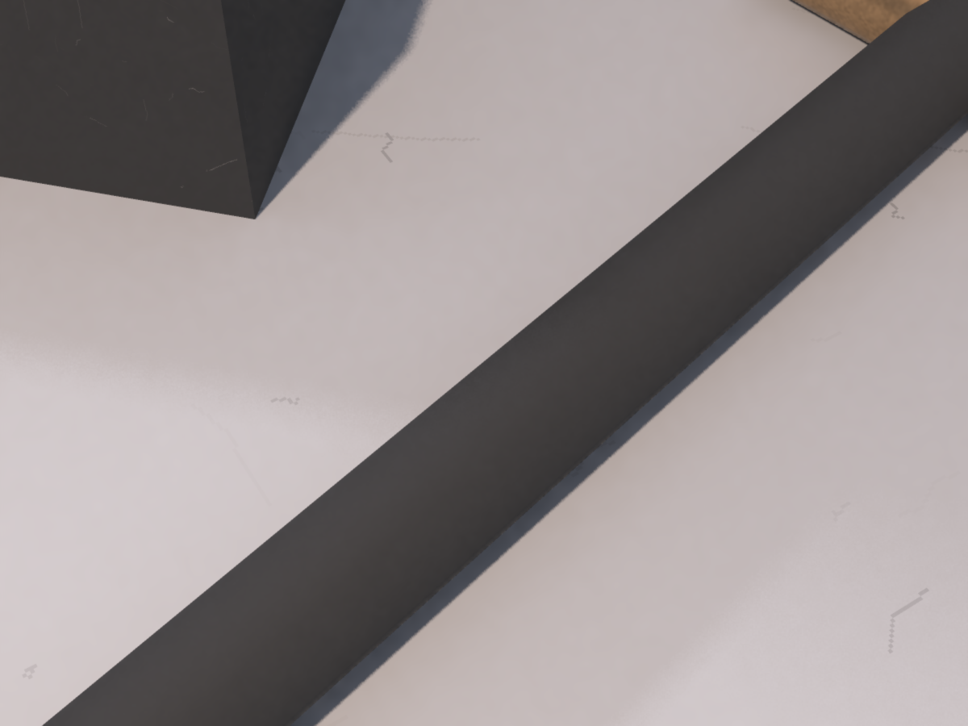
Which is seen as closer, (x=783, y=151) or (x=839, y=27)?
(x=783, y=151)

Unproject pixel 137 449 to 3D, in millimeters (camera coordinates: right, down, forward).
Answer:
(-64, 16, 284)

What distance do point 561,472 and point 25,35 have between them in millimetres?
131

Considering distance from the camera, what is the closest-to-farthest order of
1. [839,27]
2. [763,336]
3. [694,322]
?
[694,322]
[763,336]
[839,27]

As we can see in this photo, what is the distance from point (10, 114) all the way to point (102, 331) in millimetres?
49

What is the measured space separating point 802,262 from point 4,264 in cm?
16.0

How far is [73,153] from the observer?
1.034 ft

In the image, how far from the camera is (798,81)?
347mm

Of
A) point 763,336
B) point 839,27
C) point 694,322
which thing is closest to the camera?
point 694,322

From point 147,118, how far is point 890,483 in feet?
0.520

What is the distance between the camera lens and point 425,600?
25.5 centimetres

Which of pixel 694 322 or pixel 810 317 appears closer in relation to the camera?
pixel 694 322

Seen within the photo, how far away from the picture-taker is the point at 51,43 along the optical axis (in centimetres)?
29.1

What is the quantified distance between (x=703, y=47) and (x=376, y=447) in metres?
0.132

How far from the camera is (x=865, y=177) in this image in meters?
0.303

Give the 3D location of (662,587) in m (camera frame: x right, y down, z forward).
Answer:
(0.031, 0.039, 0.268)

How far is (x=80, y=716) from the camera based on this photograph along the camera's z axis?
227 millimetres

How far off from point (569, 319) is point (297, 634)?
0.075 metres

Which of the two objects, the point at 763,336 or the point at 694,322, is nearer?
the point at 694,322

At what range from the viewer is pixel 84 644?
26.0cm

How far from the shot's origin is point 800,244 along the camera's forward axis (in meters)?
0.295

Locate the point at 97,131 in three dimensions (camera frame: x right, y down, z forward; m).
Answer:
(-0.078, -0.046, 0.308)

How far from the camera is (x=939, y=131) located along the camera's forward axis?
0.318 m
